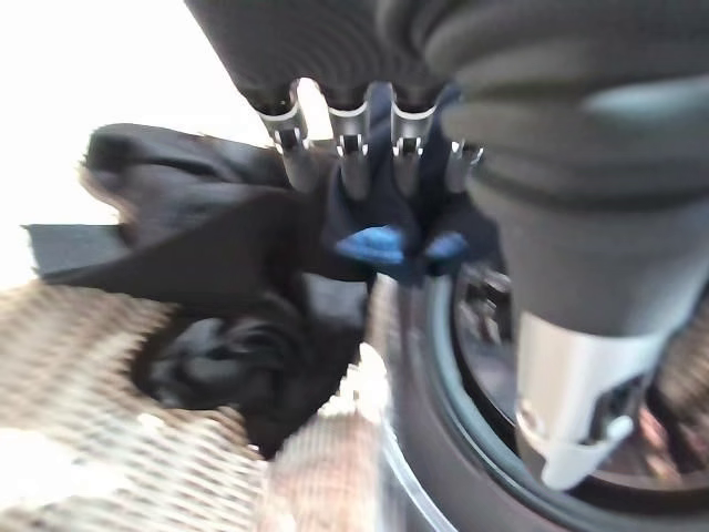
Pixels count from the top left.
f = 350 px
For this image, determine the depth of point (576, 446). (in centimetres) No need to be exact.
Point (576, 446) sits about 8 cm away.
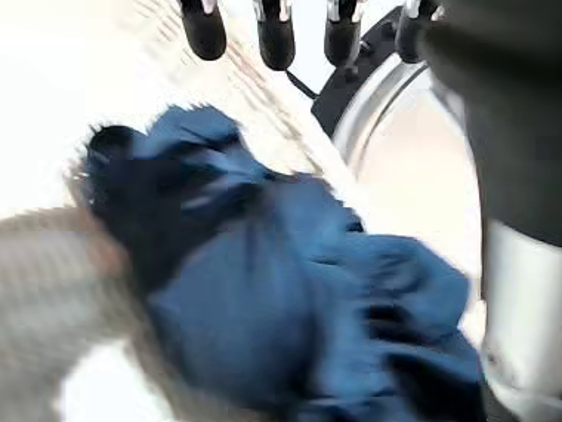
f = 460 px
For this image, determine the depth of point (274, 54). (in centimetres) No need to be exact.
Point (274, 54) sits about 17 cm away.
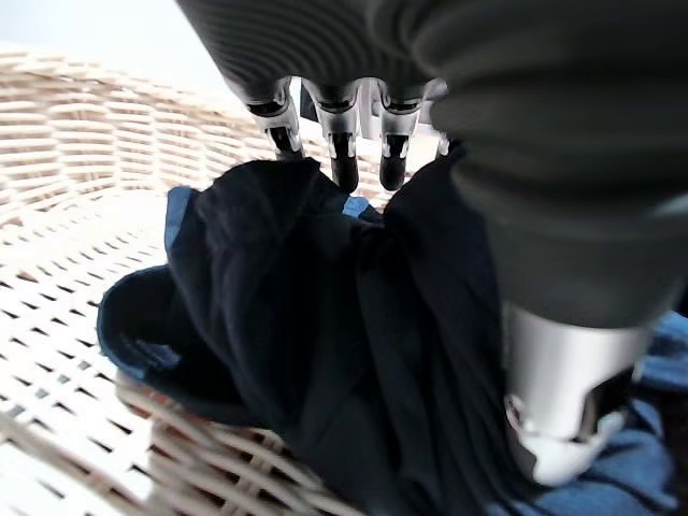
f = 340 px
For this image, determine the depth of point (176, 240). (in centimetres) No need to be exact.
Point (176, 240) sits about 11 cm away.
